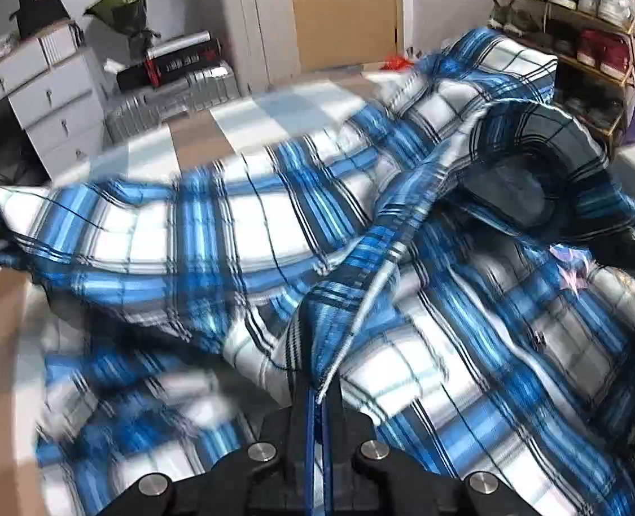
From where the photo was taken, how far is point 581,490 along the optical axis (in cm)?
11.9

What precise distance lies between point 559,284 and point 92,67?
156.6cm

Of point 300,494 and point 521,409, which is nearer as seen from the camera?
point 300,494

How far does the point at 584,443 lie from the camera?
13.7 centimetres

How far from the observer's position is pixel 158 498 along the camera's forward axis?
0.185 ft

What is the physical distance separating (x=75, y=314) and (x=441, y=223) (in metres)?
0.26

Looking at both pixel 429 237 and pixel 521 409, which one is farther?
pixel 429 237

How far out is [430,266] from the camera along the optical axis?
21.7 centimetres

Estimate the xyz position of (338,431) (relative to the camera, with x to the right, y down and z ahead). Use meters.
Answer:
(0.006, 0.047, 0.087)

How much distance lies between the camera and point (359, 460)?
0.07 metres

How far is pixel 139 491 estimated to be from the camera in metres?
0.06

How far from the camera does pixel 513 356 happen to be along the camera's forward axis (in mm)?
179

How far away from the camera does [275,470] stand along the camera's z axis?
72mm

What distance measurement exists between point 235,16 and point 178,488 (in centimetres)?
145.8

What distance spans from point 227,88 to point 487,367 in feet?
4.01

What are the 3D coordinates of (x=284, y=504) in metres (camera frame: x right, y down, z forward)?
(-0.007, 0.052, 0.061)

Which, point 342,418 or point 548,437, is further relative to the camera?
point 548,437
